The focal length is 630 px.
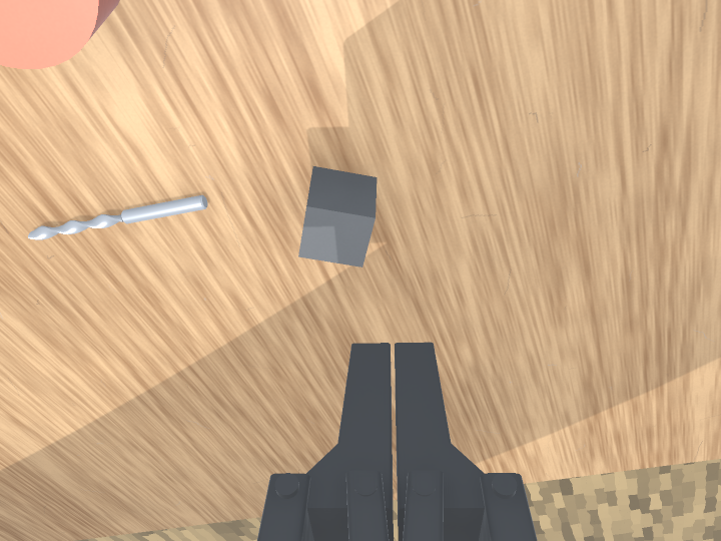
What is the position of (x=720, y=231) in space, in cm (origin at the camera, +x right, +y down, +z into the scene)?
(11.7, -1.3, 20.4)

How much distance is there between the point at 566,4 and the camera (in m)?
0.16

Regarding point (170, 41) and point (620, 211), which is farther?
point (620, 211)

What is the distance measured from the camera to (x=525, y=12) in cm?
15.8

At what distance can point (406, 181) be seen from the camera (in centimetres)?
19.5

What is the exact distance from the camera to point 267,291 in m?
0.23

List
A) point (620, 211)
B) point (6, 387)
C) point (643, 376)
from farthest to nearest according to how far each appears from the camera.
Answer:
1. point (6, 387)
2. point (643, 376)
3. point (620, 211)

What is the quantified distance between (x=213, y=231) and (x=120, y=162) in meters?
0.04

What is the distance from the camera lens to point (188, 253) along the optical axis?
0.22m

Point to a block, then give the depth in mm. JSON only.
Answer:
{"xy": [338, 216], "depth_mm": 180}

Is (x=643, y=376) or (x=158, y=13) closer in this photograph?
(x=158, y=13)

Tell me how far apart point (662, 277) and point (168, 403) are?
212mm

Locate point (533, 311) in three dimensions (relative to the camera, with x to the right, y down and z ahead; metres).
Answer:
(0.064, 0.015, 0.233)

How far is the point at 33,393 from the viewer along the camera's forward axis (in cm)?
28.4

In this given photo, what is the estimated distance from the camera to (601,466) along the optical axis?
0.31 m

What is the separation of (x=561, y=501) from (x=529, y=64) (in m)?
1.63

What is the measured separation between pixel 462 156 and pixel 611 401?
146 millimetres

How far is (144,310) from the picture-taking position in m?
0.24
